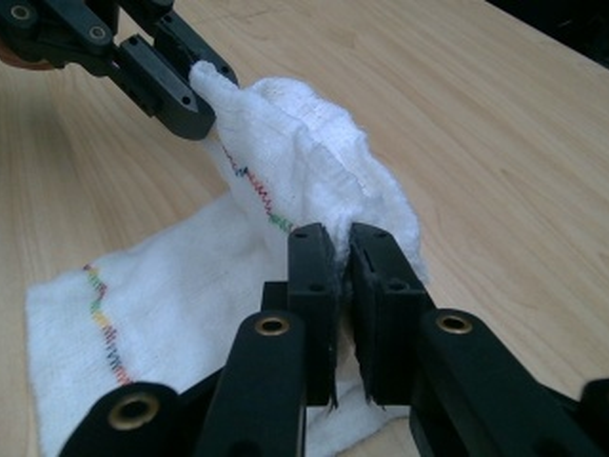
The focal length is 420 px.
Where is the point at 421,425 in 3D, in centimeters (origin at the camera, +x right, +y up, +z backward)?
(1.9, -3.3, -6.8)

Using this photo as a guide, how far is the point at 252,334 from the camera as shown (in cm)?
6.4

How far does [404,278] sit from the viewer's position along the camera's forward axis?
0.075 metres

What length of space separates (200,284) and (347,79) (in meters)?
0.213

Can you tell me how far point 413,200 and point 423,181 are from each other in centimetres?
1.9

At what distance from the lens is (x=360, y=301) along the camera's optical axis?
84 mm

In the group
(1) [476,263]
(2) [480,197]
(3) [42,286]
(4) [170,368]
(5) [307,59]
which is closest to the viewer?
(4) [170,368]

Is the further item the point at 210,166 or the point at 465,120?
the point at 465,120

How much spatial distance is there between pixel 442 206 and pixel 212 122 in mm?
152

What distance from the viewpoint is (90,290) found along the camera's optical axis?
20.3 centimetres

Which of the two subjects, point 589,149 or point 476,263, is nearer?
point 476,263

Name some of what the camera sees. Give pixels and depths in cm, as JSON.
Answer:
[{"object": "fabric", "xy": [309, 179], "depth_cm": 10.5}]

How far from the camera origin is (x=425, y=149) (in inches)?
11.10

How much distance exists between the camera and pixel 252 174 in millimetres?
123

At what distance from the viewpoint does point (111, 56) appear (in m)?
0.147

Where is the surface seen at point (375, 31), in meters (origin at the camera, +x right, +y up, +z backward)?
(0.066, 0.183, -0.382)

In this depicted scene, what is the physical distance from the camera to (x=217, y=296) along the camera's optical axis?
0.199 meters

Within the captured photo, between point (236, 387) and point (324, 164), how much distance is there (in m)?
0.064
